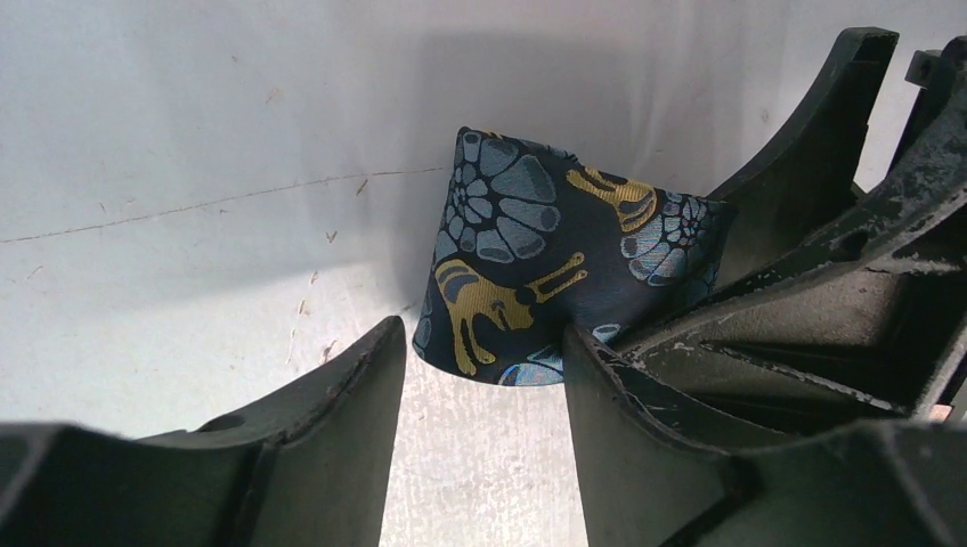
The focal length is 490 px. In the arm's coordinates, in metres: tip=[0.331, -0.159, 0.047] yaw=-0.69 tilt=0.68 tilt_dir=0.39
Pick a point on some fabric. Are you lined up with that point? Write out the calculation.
Fabric: at (573, 245)
Where the gripper would land if lowered straight down: (478, 332)
Error right in the picture ≈ 0.021 m
Error up in the picture ≈ 0.029 m
Picture right, in the arm's axes = (cos(yaw), sin(yaw)) = (cos(-0.69), sin(-0.69)) = (0.771, -0.637)
Picture up, in the arm's axes = (-sin(yaw), cos(yaw)) = (0.637, 0.771)
Move = error right · picture right + error up · picture up = 0.021 · (0.771, -0.637) + 0.029 · (0.637, 0.771) = (0.035, 0.009) m
Target = tip + move = (0.331, -0.159) + (0.035, 0.009) = (0.366, -0.150) m
Length of the move = √(0.035² + 0.009²) = 0.036 m
Lined up (within 0.02 m)? 0.036 ≥ 0.02, so no
